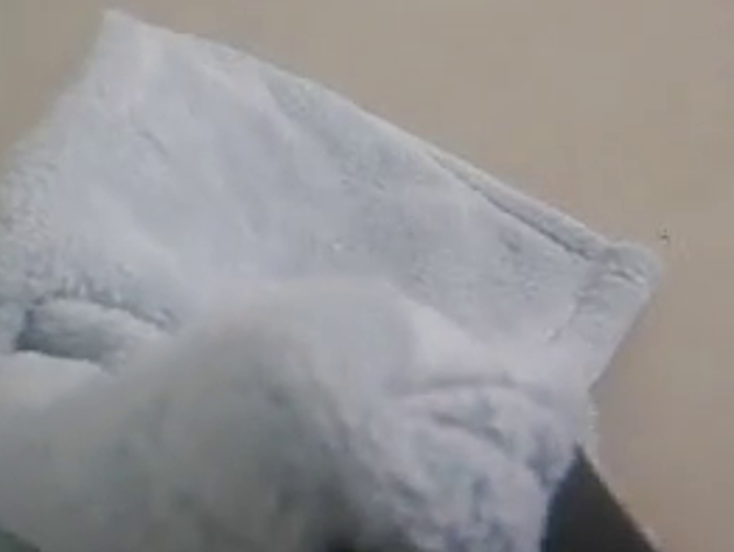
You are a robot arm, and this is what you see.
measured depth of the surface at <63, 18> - 544 millimeters
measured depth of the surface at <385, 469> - 106 millimeters
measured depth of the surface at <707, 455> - 440 millimeters
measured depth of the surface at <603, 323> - 461 millimeters
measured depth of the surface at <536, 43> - 540 millimeters
